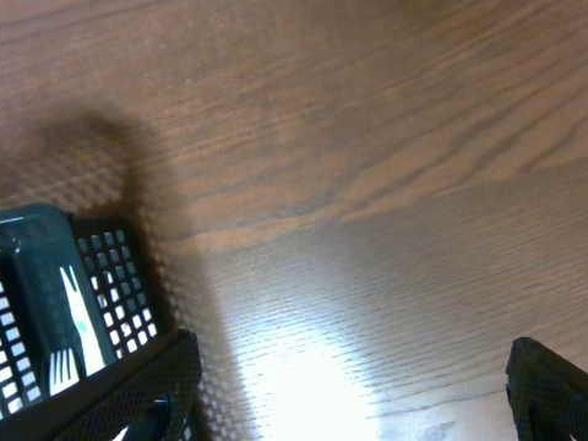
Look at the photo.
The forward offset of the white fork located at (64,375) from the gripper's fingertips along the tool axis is 16.0 centimeters.
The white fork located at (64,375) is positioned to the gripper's left.
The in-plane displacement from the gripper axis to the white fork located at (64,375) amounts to 22.9 centimeters to the left and 17.3 centimeters down.
